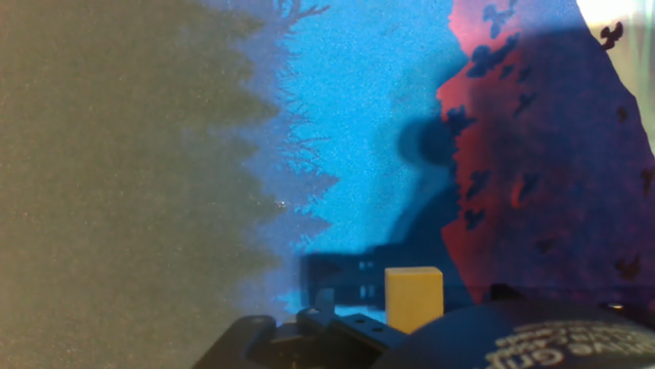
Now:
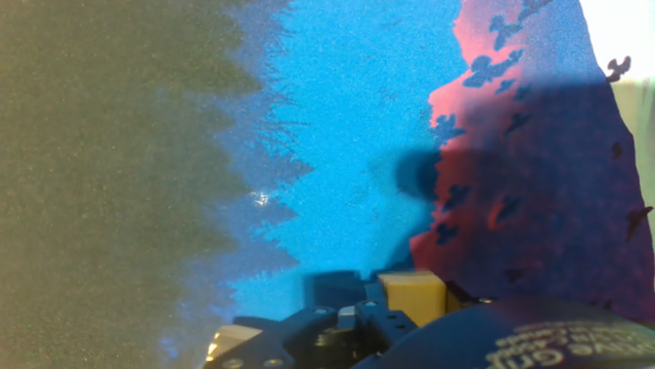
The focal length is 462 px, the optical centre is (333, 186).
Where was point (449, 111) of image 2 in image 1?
[458, 103]
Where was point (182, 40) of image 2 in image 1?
[198, 80]
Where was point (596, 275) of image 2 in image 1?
[620, 234]
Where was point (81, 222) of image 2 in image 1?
[135, 264]
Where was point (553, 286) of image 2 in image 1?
[581, 251]
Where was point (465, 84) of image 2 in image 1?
[468, 75]
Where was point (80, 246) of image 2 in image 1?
[138, 286]
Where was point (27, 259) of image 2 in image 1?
[91, 307]
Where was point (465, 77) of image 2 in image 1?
[467, 68]
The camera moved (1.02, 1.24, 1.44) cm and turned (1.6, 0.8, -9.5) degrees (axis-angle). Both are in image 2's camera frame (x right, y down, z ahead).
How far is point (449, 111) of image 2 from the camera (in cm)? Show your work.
Match in image 1: (458, 103)
Lens distortion: small
Without the rotation = (458, 103) rotated by (-1.6, -0.8, 9.5) degrees = (461, 138)
Parallax in y = 138 − 111 = 27 px
Pixels from centre = 138 − 186 = -48 px
Depth = (focal length × move down − pixels from centre × move ahead) / parallax = (462 × 1.24 − (-48) × 1.44) / 27 = (572.88 − (-69.12)) / 27 = 642 / 27 = 23.8 cm
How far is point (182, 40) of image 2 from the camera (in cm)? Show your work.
Match in image 1: (198, 80)
Lens distortion: small
Without the rotation = (198, 80) rotated by (-1.6, -0.8, 9.5) degrees = (210, 72)
Parallax in y = 72 − 40 = 32 px
Pixels from centre = 72 − 186 = -114 px
Depth = (focal length × move down − pixels from centre × move ahead) / parallax = (462 × 1.24 − (-114) × 1.44) / 32 = (572.88 − (-164.16)) / 32 = 737.04 / 32 = 23.0 cm
